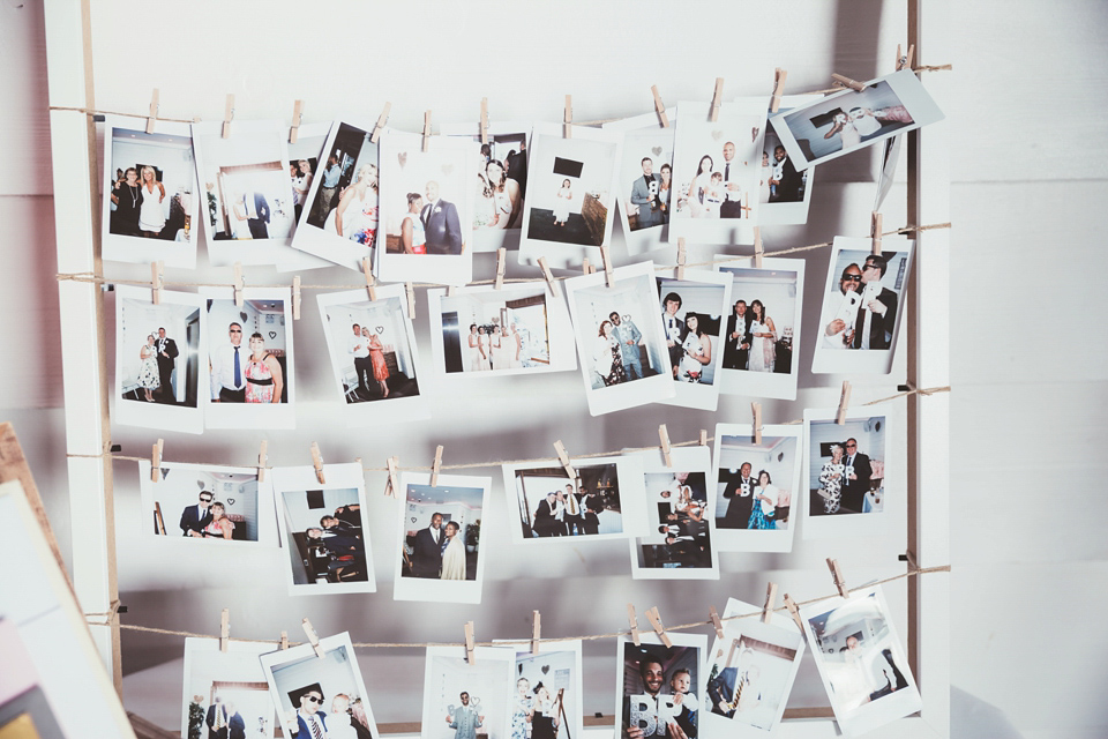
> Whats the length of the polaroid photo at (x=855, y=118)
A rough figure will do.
About 9 centimeters
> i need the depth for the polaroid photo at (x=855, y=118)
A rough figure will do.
About 45 centimeters
